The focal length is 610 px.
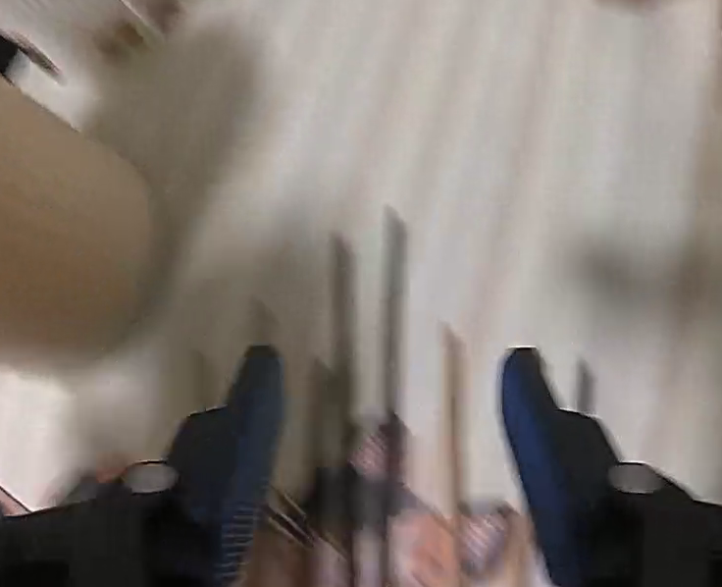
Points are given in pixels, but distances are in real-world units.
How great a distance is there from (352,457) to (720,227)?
0.665 ft

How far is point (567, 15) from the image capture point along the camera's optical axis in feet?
0.96

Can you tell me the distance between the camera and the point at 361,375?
0.29 m

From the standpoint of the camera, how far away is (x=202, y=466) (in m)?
0.09

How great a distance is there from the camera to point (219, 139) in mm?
350

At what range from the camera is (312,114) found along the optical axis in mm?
332

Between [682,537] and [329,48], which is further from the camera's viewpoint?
[329,48]

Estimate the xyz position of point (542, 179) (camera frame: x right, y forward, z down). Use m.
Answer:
(0.087, 0.279, -0.054)

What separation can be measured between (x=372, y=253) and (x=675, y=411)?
16.3 centimetres

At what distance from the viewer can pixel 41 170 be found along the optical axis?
0.25 metres

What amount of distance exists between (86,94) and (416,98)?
0.846 feet

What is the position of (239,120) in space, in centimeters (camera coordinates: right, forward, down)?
(-7.3, 34.8, -10.2)

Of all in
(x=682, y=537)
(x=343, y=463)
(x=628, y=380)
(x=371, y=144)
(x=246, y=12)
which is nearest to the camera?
(x=682, y=537)

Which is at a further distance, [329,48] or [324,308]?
[329,48]

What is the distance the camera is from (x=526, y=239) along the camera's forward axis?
27.6cm

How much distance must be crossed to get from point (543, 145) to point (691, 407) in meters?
0.14

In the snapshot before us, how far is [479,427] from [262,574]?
0.433 ft

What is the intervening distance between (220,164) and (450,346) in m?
0.17

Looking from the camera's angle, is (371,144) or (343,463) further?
(371,144)

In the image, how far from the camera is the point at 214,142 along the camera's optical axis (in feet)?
1.15

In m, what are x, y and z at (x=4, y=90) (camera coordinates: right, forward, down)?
(-0.171, 0.240, -0.089)

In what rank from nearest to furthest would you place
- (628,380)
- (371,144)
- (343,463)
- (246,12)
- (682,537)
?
(682,537)
(628,380)
(343,463)
(371,144)
(246,12)

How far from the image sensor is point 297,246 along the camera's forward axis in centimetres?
31.5
